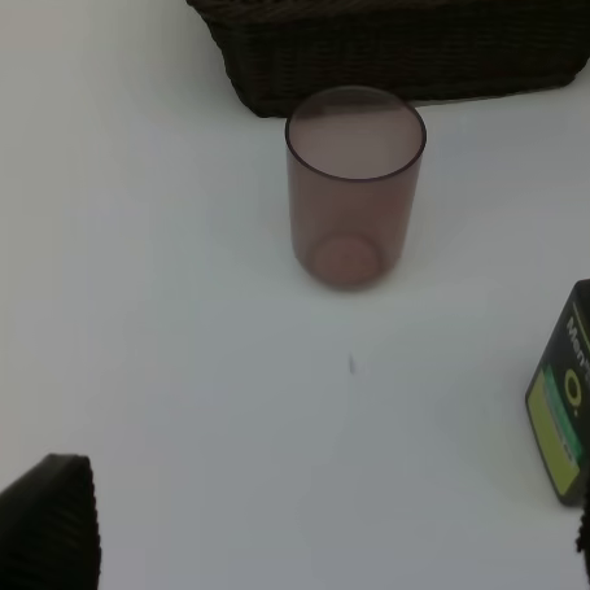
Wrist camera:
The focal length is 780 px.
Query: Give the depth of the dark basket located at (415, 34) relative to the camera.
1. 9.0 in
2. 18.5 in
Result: 2
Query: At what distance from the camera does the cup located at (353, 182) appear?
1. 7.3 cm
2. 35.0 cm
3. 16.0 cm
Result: 2
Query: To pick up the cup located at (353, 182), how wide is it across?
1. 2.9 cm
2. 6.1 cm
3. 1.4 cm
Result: 2
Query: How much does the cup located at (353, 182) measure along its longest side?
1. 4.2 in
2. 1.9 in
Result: 1
